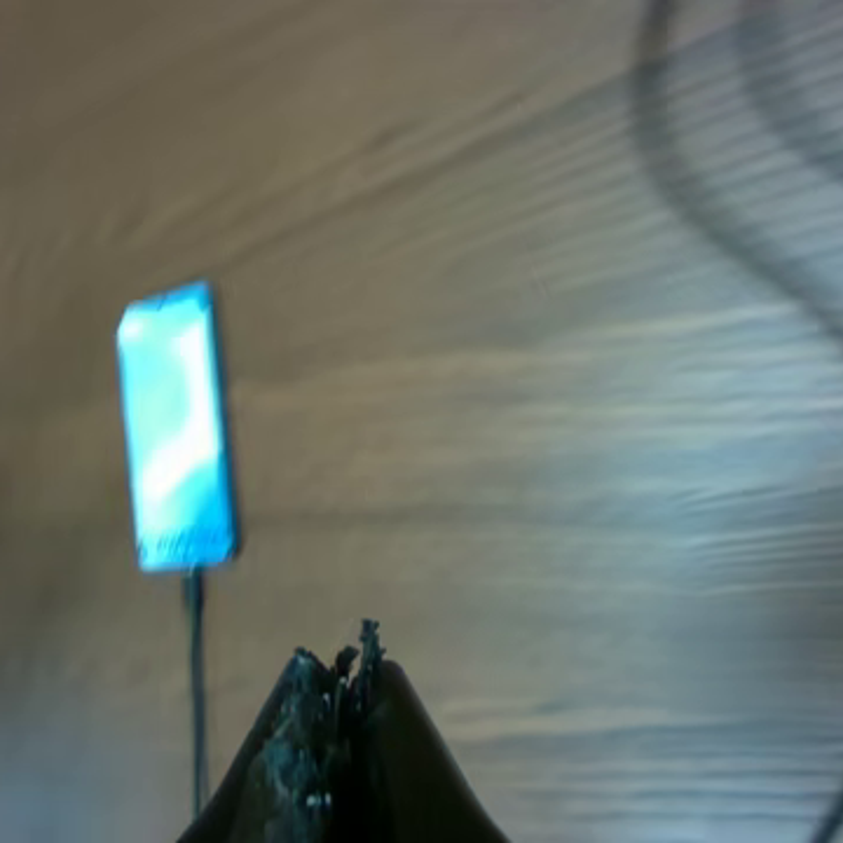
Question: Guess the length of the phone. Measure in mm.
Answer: about 164 millimeters

